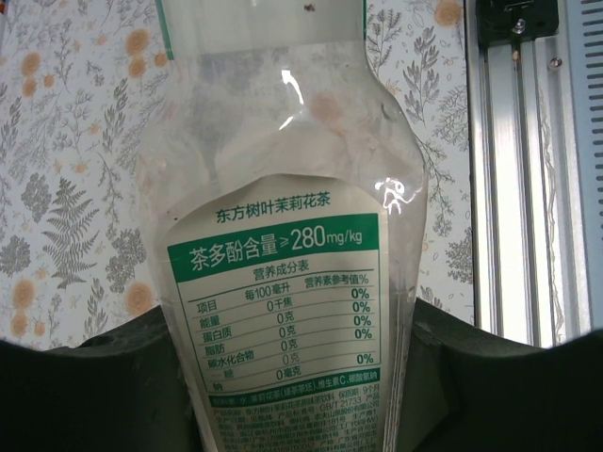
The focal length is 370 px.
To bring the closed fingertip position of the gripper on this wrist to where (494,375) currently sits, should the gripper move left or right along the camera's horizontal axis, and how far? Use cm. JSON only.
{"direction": "right", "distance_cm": 2.3}

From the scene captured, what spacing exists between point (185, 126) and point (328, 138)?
0.03m

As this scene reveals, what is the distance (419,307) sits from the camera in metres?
0.10

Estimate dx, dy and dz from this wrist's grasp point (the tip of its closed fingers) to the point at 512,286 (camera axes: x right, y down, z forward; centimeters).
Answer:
(19.7, 3.7, 19.0)

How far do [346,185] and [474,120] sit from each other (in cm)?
36.1

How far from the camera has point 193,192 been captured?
2.52 inches

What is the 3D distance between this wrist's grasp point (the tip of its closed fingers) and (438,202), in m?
0.26

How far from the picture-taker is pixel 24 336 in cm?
49.8

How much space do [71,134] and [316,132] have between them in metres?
0.58

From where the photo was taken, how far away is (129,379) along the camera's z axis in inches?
2.41

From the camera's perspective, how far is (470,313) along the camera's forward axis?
1.135ft

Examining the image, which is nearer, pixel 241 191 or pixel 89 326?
pixel 241 191

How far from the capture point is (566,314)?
0.32m

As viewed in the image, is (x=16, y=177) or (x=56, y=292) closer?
(x=56, y=292)

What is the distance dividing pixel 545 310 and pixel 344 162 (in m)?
0.35

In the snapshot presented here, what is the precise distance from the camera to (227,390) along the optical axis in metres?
0.08

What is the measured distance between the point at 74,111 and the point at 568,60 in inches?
24.22

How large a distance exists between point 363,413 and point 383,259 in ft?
0.12

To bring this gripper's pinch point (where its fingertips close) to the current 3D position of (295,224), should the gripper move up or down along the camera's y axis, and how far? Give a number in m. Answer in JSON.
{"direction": "up", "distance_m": 0.019}

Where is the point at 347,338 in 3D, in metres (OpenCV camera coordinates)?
(0.010, 0.023, 0.077)

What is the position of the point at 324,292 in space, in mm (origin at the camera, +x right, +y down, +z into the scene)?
(5, 13, 73)

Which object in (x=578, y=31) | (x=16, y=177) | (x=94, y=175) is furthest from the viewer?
(x=16, y=177)

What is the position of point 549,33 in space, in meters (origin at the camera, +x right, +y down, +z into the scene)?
(0.245, -0.188, 0.355)

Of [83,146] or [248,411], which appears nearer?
[248,411]

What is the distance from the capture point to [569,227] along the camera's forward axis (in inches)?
13.08

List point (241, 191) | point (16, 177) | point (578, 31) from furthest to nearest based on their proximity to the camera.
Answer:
point (16, 177)
point (578, 31)
point (241, 191)

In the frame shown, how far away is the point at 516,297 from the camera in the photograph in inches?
13.24
